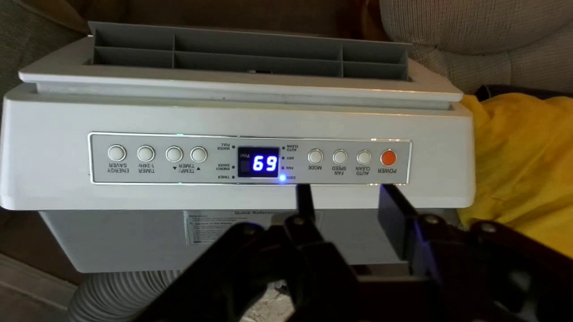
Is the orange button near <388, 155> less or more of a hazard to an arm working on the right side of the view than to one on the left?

more

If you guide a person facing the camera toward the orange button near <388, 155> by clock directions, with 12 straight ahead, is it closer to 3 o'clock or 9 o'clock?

9 o'clock

